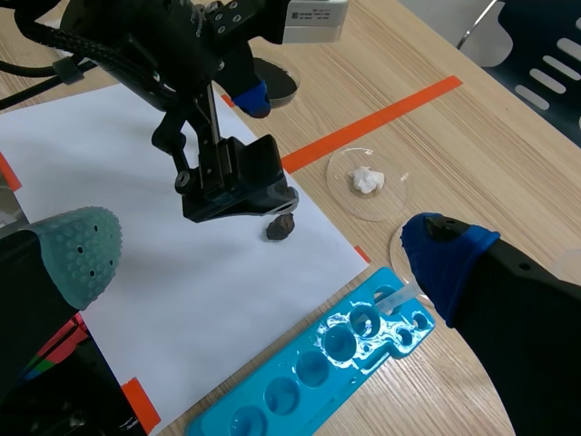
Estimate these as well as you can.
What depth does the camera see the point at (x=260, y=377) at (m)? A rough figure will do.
The depth is 0.21 m.
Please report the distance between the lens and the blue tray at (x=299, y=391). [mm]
About 200 mm from the camera.
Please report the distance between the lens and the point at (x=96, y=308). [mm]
258 mm or so.
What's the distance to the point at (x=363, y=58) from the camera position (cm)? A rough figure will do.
48 cm.
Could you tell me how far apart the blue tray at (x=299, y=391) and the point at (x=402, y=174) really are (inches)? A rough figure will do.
My estimate is 10 in.
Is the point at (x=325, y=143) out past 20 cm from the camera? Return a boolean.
true
